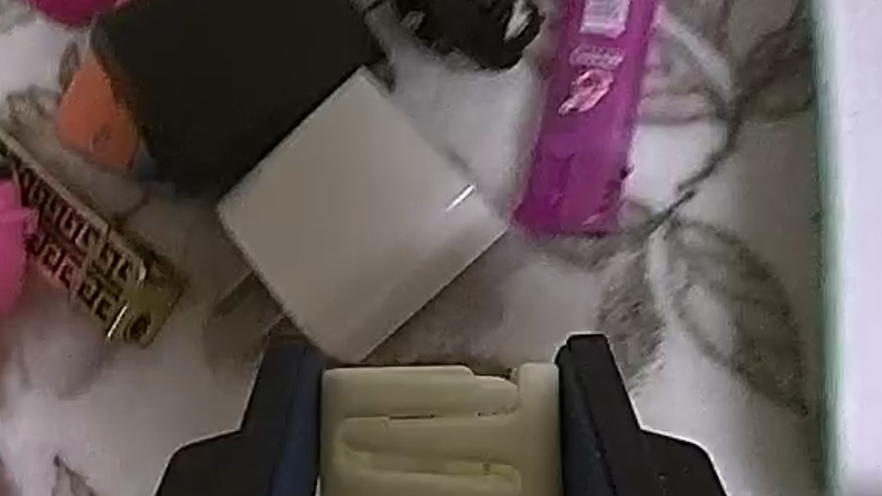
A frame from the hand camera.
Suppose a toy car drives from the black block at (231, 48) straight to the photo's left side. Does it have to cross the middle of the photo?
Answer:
No.
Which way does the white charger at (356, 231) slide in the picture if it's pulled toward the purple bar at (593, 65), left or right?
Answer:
Right.
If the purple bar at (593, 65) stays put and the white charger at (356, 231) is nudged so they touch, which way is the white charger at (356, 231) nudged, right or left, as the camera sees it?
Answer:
Right.
